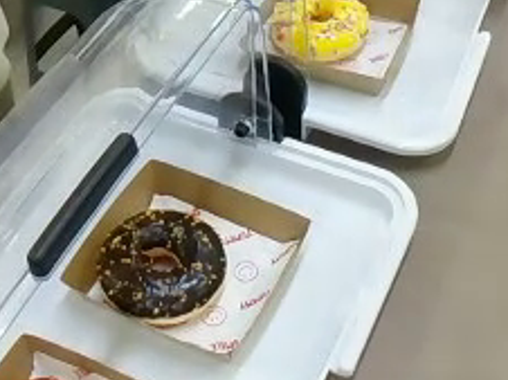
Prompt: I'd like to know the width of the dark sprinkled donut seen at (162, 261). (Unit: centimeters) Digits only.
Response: 9

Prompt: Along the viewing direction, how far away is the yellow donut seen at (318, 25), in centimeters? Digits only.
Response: 75

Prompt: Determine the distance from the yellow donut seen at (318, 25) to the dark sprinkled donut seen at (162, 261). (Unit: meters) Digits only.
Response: 0.29

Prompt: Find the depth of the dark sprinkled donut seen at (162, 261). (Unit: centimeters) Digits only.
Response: 58

